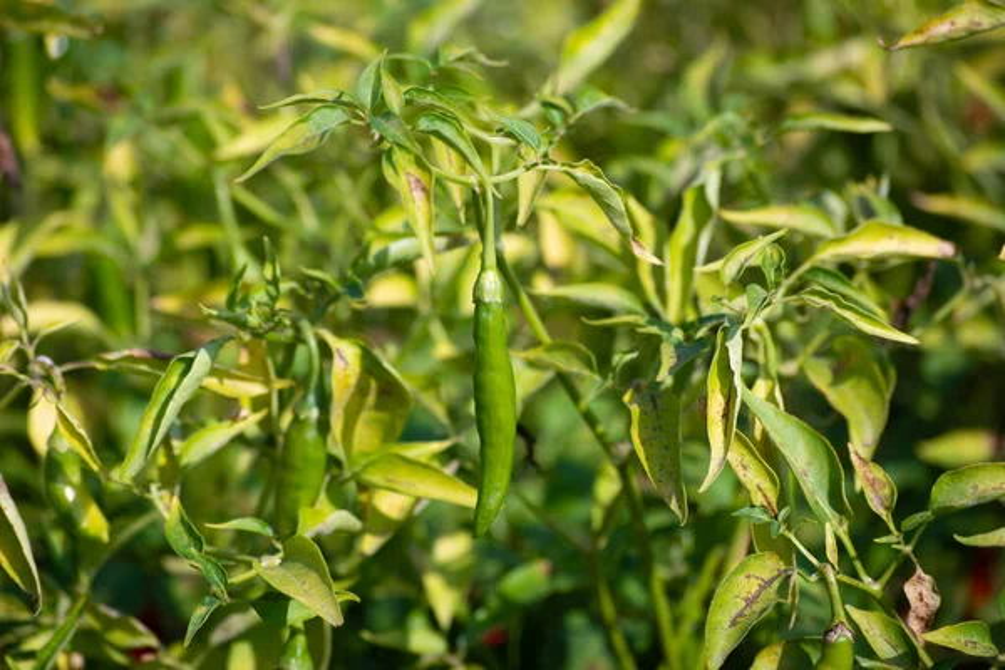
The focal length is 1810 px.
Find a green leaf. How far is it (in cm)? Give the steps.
Pixel: (722, 397)
Edge pixels: (707, 488), (731, 325)
Span in pixels = √((731 − 707)² + (488 − 325)²) = 165 px
Real span ≈ 4.3 cm
Distance from the camera = focal length × real span / span in pixels = 1810 × 4.3 / 165 = 47.2 cm
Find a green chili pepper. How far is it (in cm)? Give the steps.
Pixel: (491, 384)
Edge pixels: (488, 196), (488, 528)
Span in pixels = 528 − 196 = 332 px
Real span ≈ 8.8 cm
Distance from the camera = focal length × real span / span in pixels = 1810 × 8.8 / 332 = 48.0 cm
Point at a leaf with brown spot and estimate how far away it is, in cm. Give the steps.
Pixel: (659, 443)
Edge pixels: (644, 387), (682, 523)
Span in pixels = √((682 − 644)² + (523 − 387)²) = 141 px
Real span ≈ 3.8 cm
Distance from the camera = focal length × real span / span in pixels = 1810 × 3.8 / 141 = 48.8 cm
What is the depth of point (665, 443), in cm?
48.6
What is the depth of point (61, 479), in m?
0.524
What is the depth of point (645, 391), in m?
0.502
